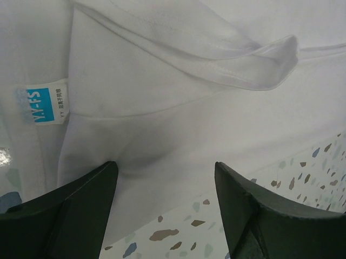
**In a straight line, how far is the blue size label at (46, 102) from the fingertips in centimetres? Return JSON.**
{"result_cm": 8.3}

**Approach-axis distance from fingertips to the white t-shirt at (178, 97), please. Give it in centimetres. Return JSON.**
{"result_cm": 4.6}

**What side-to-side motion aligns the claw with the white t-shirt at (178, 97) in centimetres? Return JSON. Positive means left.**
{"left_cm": -1.0}

